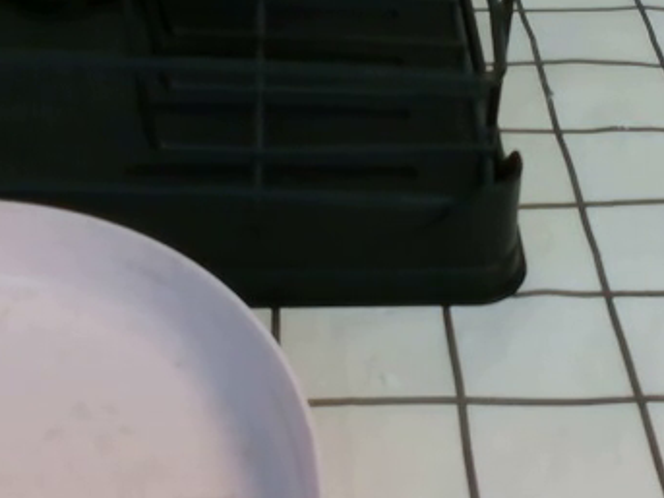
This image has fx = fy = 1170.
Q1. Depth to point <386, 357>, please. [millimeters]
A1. ~330 mm

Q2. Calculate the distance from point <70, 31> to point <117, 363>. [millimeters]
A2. ~160 mm

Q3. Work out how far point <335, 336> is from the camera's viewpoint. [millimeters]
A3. ~335 mm

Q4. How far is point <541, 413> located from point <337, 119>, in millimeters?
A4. ~123 mm

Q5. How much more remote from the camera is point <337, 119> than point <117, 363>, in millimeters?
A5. ~69 mm

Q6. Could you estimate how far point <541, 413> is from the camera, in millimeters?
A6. ~318 mm

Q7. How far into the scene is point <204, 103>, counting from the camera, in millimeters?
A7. ~385 mm

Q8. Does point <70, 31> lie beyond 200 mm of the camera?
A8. yes

